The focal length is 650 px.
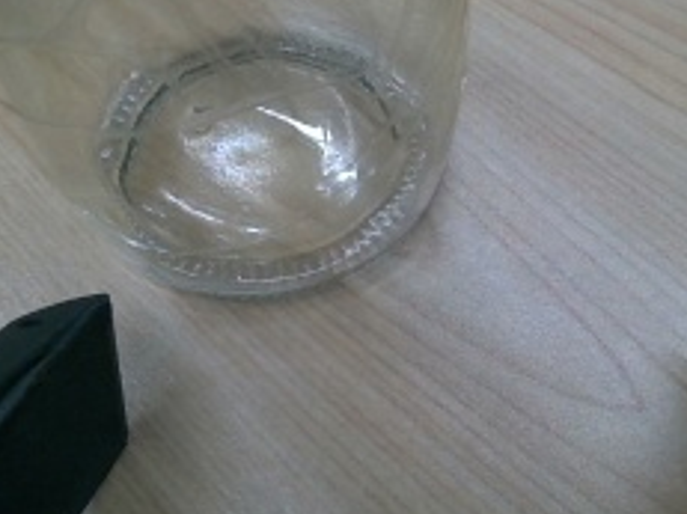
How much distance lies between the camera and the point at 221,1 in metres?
0.139

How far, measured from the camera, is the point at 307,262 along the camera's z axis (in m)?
0.107

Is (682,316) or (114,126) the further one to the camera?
(114,126)

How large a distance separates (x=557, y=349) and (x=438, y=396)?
0.020m

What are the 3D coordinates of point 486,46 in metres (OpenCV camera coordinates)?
(0.029, -0.043, 0.130)

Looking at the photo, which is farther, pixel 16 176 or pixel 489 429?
pixel 16 176

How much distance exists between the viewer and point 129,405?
98 millimetres

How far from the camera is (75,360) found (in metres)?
0.074

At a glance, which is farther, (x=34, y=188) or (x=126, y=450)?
(x=34, y=188)

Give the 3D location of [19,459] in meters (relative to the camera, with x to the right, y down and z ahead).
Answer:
(-0.031, 0.020, 0.063)

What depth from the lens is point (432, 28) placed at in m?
0.133

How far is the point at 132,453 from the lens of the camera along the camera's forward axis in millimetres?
95

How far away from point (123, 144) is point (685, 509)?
0.110 m

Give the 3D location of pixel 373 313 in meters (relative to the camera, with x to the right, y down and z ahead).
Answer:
(0.005, 0.009, 0.104)

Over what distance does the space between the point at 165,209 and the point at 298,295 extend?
29 mm

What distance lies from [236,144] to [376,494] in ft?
0.215

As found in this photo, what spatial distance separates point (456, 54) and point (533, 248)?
45 millimetres

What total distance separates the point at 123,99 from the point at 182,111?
13 mm

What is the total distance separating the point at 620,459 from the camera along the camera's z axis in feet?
0.299

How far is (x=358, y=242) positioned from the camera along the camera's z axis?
109mm

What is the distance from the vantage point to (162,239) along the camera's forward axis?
0.111 m
